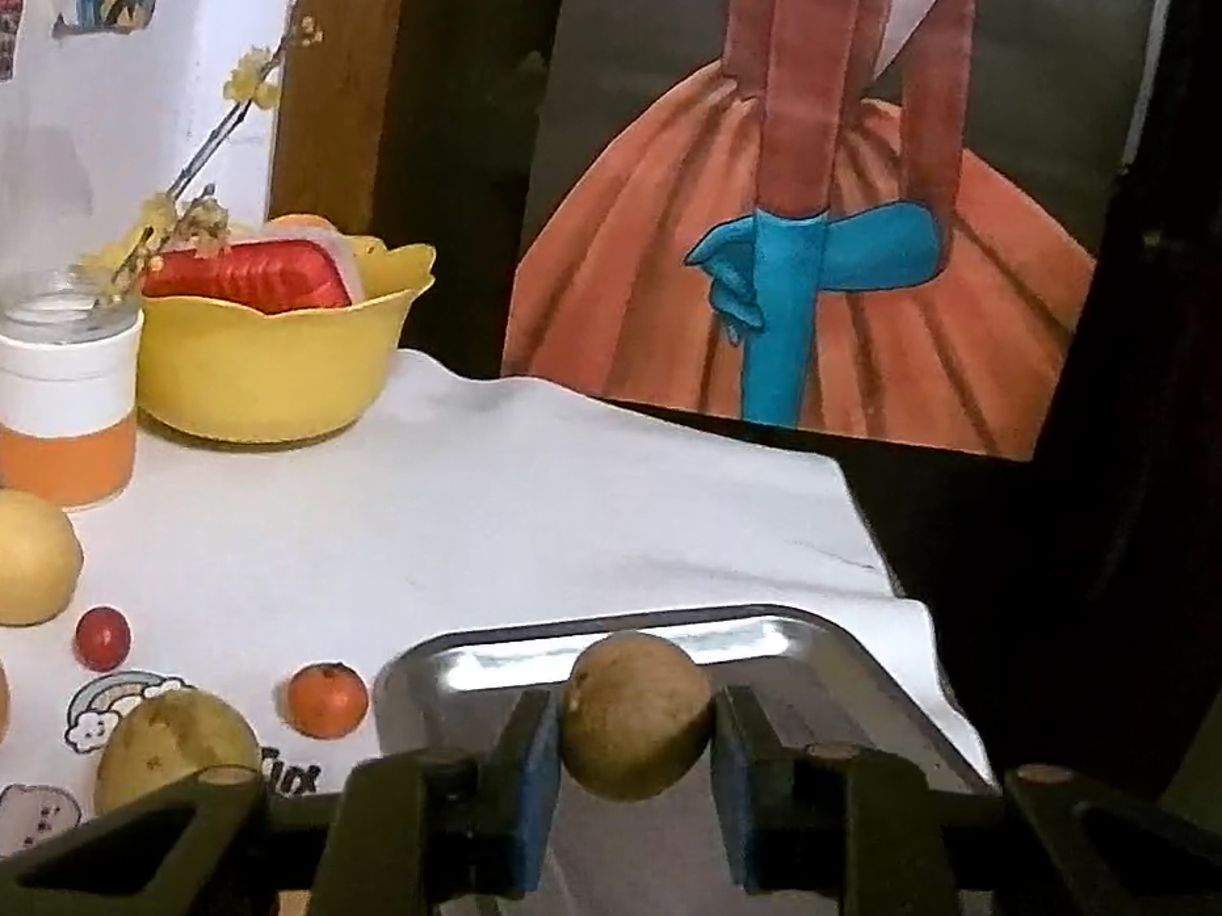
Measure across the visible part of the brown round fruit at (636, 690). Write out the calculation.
True size ≈ 2.9 cm
Edge pixels: (636, 630), (636, 802)
Size in pixels = 802 - 630 = 172 px
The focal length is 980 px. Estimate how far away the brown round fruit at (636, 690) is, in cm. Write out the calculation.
Depth = focal length × true size / size in pixels = 980 × 2.9 / 172 = 16.5 cm
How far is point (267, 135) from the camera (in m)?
0.638
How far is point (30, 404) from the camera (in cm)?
40.1
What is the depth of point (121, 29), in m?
0.479
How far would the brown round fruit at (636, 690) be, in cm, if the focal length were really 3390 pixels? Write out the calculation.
Depth = focal length × true size / size in pixels = 3390 × 2.9 / 172 = 57.2 cm
